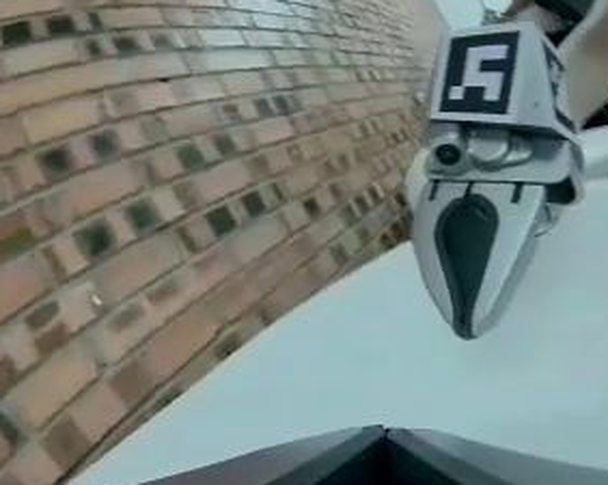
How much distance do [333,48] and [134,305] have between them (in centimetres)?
93.8

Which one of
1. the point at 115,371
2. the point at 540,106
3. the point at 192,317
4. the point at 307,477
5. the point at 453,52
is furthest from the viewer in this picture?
the point at 192,317

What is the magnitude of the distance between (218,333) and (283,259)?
0.613ft

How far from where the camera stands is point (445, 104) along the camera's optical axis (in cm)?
17.8

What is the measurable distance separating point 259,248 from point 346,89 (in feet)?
2.06

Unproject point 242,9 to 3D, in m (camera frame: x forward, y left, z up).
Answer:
(0.729, 0.171, 0.577)

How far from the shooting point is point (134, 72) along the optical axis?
510 mm

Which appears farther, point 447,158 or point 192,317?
point 192,317

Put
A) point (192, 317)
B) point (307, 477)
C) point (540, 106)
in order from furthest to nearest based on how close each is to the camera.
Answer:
point (192, 317) > point (540, 106) > point (307, 477)

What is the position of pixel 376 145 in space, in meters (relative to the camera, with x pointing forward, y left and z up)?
(0.964, -0.216, 0.302)

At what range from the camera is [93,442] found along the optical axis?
0.34m

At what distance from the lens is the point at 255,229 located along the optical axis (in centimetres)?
59.7

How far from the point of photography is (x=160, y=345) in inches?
17.15

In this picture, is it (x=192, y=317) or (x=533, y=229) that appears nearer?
(x=533, y=229)

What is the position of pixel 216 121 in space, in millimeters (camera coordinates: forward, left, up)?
(600, 167, 225)

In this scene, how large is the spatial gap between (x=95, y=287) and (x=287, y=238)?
1.134 feet

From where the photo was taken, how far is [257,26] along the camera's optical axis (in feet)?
2.45

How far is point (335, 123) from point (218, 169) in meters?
0.41

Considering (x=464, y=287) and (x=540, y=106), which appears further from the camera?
(x=464, y=287)

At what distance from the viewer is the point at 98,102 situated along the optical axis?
1.506ft

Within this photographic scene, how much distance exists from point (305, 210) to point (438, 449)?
626 mm

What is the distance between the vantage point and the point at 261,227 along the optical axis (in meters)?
0.61

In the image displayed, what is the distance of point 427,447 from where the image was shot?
3.15 inches
